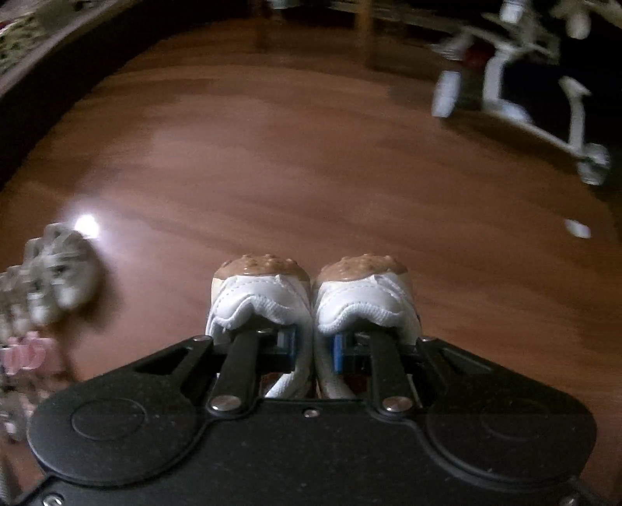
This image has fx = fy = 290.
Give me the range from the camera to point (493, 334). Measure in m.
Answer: Approximately 0.342 m.
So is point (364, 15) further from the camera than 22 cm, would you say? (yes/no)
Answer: Yes.
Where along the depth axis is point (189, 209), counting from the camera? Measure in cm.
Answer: Approximately 43.6 cm.
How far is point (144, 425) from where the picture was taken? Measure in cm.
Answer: Approximately 4.5 cm.
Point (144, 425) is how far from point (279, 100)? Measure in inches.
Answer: Approximately 27.2 in.
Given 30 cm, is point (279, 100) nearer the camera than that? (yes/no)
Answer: No.
